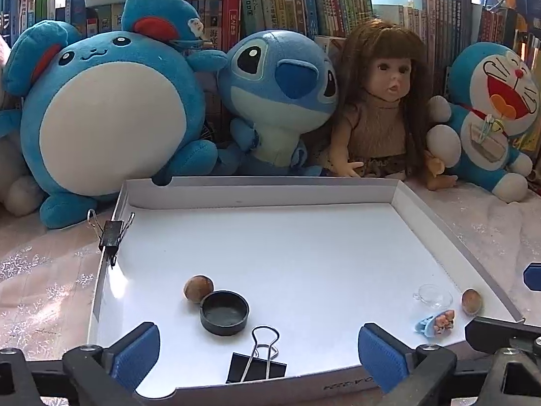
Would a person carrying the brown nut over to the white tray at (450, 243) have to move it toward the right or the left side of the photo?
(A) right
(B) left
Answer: (A)
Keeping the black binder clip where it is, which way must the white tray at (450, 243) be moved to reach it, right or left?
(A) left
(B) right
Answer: (A)
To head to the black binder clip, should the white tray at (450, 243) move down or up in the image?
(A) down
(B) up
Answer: (A)
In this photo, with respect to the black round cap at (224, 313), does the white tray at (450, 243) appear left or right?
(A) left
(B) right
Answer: (B)
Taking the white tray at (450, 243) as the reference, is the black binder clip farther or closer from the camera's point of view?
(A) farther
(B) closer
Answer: (B)
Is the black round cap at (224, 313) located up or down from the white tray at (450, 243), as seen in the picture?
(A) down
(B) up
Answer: (A)
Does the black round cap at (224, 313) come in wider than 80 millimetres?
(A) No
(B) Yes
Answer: (A)
